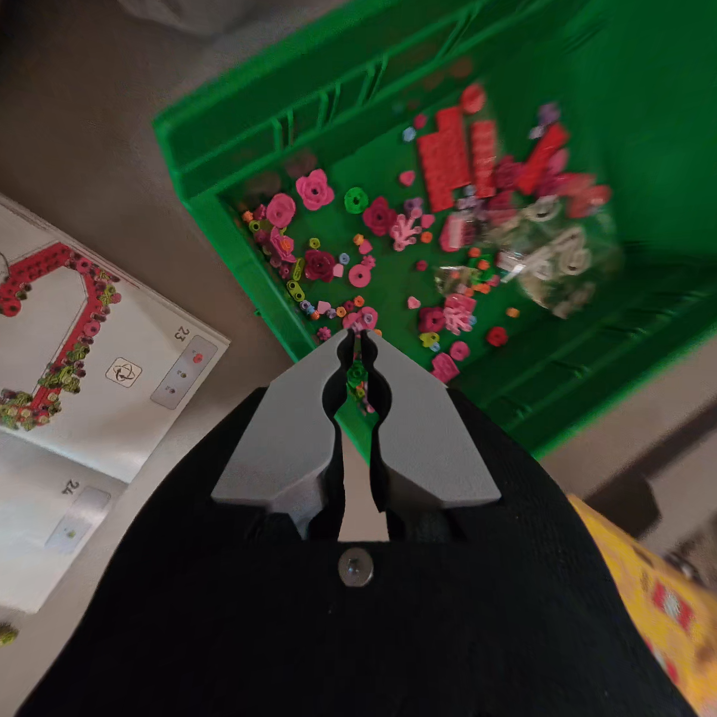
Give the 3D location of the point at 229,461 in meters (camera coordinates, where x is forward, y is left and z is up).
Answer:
(0.073, 0.031, -0.025)

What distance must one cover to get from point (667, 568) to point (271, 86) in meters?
0.358

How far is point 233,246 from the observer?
0.154 metres

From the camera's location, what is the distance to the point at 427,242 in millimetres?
223

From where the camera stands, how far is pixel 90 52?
0.525 feet

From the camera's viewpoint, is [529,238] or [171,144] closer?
[171,144]

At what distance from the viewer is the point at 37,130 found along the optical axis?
0.163m

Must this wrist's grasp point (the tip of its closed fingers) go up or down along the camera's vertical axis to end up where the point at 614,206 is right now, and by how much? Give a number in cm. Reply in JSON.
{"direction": "up", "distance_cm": 11.0}

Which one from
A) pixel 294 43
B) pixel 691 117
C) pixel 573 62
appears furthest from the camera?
pixel 573 62

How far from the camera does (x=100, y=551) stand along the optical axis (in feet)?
0.739

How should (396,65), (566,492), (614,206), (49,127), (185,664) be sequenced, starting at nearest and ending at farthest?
(185,664) → (396,65) → (49,127) → (614,206) → (566,492)

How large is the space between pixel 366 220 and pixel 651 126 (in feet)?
0.664

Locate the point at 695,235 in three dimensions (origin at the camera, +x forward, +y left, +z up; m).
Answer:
(0.217, -0.243, 0.089)

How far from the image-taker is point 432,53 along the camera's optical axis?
14.3cm

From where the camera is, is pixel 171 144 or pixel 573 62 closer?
pixel 171 144

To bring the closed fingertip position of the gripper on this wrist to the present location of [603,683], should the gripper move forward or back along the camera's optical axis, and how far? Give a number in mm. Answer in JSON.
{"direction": "back", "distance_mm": 114}

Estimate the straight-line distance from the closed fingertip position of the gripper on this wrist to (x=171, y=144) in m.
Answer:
0.101

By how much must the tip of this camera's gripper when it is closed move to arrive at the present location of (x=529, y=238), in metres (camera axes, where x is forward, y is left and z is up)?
(0.075, -0.130, 0.077)

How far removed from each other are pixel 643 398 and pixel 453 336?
24.7 centimetres

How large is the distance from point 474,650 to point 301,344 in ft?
0.490

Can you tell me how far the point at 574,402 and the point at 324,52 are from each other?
210mm

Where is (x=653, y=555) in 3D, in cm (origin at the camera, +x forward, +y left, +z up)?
(23.4, -22.9, -15.3)

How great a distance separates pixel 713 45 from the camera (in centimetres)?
16.7

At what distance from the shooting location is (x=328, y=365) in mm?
107

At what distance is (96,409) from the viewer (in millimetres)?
199

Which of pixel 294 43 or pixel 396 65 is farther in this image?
pixel 396 65
